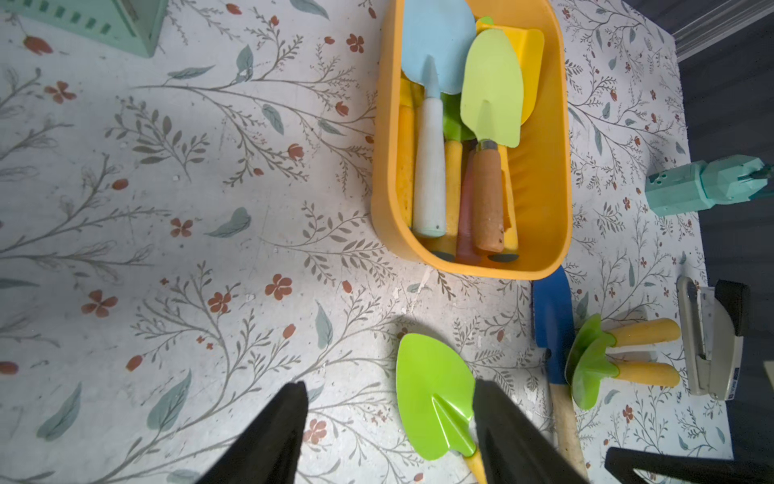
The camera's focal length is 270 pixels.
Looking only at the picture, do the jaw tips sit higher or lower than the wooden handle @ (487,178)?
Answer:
Lower.
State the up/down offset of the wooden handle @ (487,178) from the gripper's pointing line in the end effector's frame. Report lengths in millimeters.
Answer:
Up: 33 mm.
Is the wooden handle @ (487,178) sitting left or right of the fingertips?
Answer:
Right.
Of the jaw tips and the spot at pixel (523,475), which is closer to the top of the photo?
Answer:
The jaw tips.
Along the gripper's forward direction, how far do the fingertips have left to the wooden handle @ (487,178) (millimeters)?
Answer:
About 150 mm.
